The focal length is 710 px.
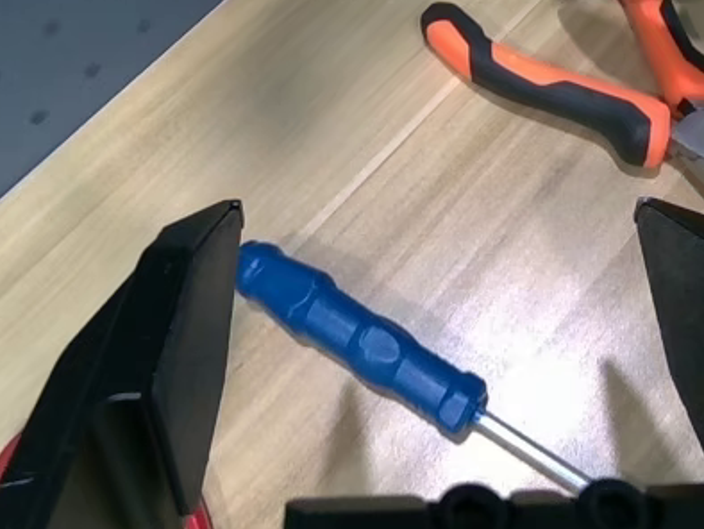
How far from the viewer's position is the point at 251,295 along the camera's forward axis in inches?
8.78

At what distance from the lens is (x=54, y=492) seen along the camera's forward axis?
0.07 meters

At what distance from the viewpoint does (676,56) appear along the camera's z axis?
239 millimetres

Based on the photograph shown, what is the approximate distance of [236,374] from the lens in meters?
0.23

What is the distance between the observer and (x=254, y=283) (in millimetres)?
221

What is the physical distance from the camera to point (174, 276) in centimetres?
10.1

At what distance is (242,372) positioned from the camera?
23.1 cm

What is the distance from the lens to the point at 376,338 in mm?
212

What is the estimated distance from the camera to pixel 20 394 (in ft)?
0.77
